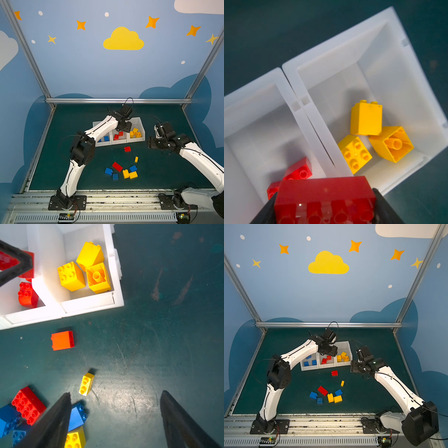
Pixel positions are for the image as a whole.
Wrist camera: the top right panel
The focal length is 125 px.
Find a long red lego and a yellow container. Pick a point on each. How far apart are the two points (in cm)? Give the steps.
Long red lego: at (324, 193), depth ≈ 7.5 cm
Yellow container: at (400, 87), depth ≈ 14.1 cm
Offset in the image plane ≈ 11.3 cm
Depth offset = 14.1 - 7.5 = 6.6 cm
Straight-line distance = √(offset in the image plane² + depth offset²) = √(11.3² + 6.6²) = 13.1 cm
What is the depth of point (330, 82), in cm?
18.8
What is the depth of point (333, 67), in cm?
15.6
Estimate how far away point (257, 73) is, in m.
0.178
